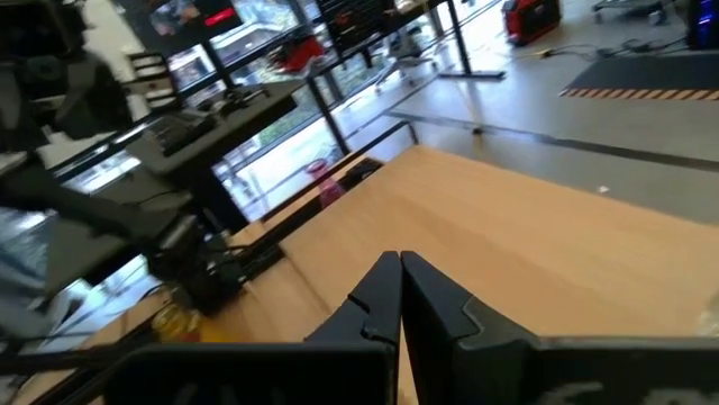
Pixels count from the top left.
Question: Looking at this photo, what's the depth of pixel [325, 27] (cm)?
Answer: Estimated at 213.1 centimeters.

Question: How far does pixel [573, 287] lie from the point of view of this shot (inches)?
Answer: It's about 8.6 inches away.

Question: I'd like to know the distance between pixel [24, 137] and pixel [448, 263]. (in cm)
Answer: About 31.9 centimeters, straight-line.

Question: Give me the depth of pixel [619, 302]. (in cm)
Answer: 19.9 centimeters, roughly.

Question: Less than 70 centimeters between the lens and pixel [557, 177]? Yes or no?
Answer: No

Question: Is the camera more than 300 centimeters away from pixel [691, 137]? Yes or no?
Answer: No

